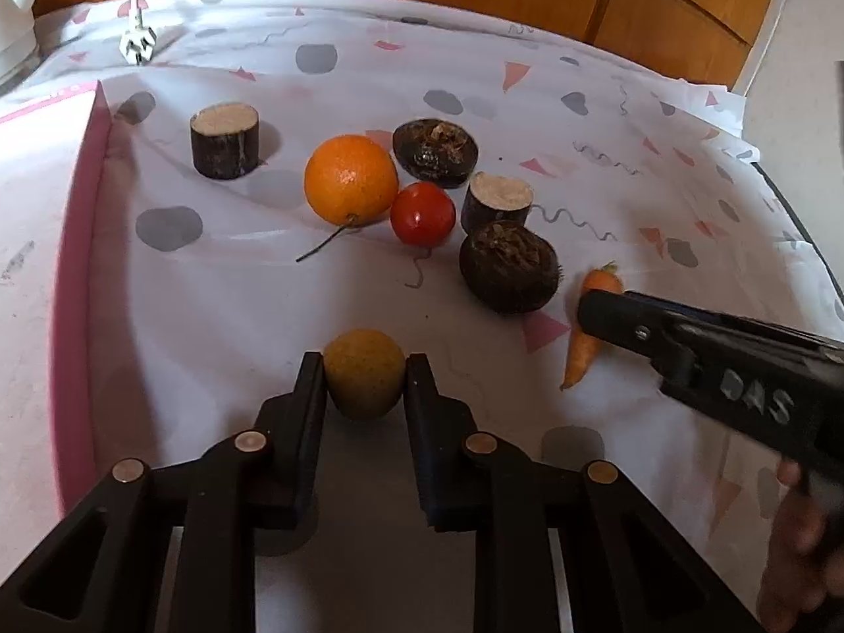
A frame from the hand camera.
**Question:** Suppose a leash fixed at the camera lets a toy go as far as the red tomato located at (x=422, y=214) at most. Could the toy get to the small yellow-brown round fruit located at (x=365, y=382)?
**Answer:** yes

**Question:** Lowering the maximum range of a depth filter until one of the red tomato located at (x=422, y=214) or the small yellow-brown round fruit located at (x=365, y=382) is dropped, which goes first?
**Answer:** the red tomato

